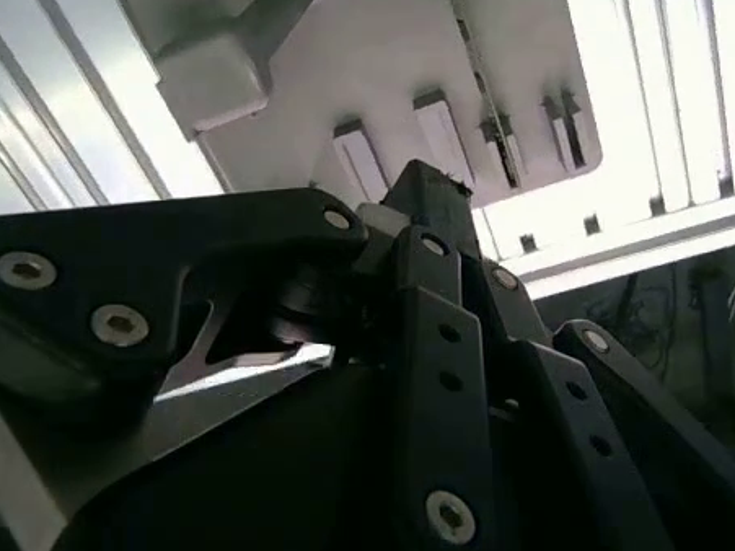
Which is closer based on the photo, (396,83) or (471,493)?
(471,493)

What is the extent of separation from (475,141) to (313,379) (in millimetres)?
285

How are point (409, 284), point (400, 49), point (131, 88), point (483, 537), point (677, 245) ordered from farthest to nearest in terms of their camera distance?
point (677, 245) > point (131, 88) > point (400, 49) > point (409, 284) > point (483, 537)

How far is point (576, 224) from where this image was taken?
1.269 ft

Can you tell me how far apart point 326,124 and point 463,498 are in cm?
30.3

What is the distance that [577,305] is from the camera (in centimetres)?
139.1

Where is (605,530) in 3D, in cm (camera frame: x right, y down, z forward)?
(2.6, 2.7, 7.0)

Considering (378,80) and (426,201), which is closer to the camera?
(426,201)

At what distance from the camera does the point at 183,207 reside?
0.10 m

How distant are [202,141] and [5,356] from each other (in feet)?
1.03

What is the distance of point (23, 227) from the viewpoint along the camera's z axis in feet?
0.26

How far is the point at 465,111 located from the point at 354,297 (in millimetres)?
252

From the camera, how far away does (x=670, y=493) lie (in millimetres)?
98

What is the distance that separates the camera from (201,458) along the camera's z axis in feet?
0.22

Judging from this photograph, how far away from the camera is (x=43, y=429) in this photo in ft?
0.23

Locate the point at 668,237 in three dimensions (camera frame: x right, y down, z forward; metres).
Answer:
(0.184, -0.023, 0.387)

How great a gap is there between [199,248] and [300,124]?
0.894ft

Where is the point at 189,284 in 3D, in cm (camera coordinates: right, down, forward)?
(-2.4, 0.1, 8.9)

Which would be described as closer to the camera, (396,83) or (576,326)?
(576,326)

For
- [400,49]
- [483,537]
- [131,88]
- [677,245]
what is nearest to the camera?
[483,537]

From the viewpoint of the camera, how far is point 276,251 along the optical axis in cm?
10.1

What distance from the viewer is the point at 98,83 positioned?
1.156 ft

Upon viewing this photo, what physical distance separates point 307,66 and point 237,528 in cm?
30.0
